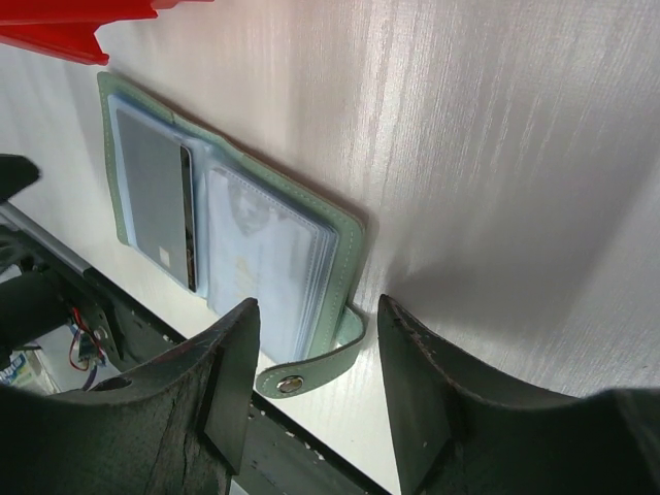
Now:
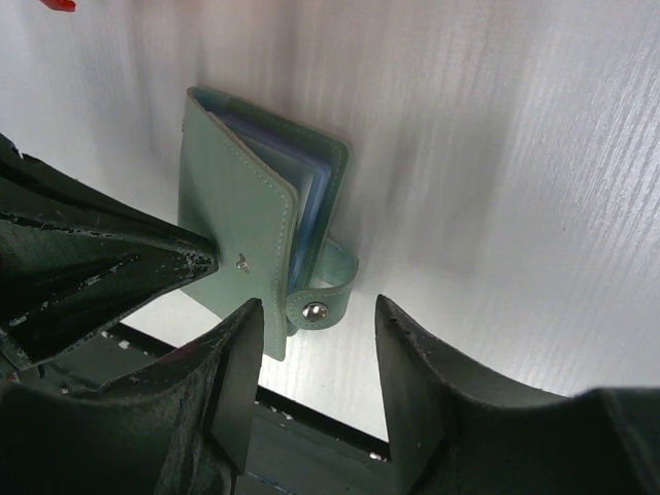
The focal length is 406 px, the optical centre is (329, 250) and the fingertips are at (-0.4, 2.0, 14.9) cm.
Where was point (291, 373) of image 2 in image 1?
[323, 420]
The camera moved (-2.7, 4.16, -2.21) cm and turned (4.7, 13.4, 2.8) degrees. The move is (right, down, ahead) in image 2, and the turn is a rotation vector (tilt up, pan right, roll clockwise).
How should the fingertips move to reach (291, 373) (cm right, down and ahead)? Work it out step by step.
In image 1: (323, 420)
Lens distortion: small
With the camera's turn undone = (323, 420) rotated by (-4.7, -13.4, -2.8) degrees = (234, 469)
Disparity in y = 469 - 373 = 96 px
Pixels from centre = 469 - 250 = 219 px
Depth = (focal length · move down - pixels from centre · move ahead) / disparity = (406 · 4.16 - 219 · (-2.21)) / 96 = (1688.96 - (-483.99)) / 96 = 2172.95 / 96 = 22.6 cm
Right of the camera = (x - centre x) · depth / focal length = (291 - 329) · 22.6 / 406 = -2.1 cm
Down from the camera = (y - centre y) · depth / focal length = (373 - 250) · 22.6 / 406 = 6.8 cm
Offset = (right, down, depth) - fingertips = (-2.1, 6.8, 22.6) - (-0.4, 2.0, 14.9) = (-1.7, 4.8, 7.7) cm
Between the fingers? no
